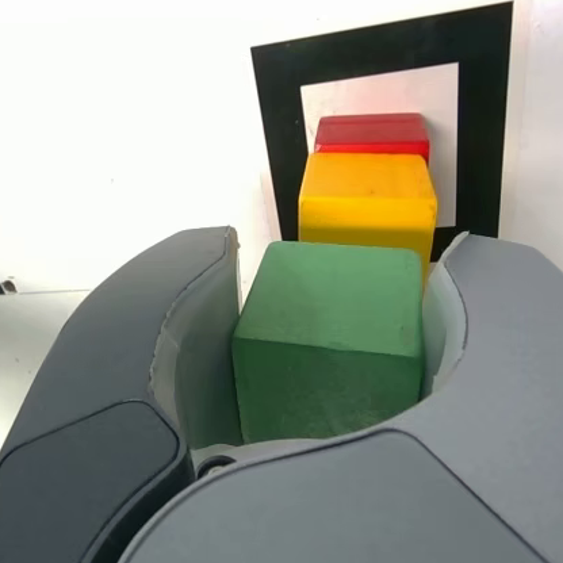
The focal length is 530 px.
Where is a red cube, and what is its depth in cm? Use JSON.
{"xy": [383, 131], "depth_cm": 19.4}
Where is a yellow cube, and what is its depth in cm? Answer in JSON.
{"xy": [368, 199], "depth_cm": 15.4}
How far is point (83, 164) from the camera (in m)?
0.255
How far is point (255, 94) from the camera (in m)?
0.222
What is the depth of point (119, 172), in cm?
25.4
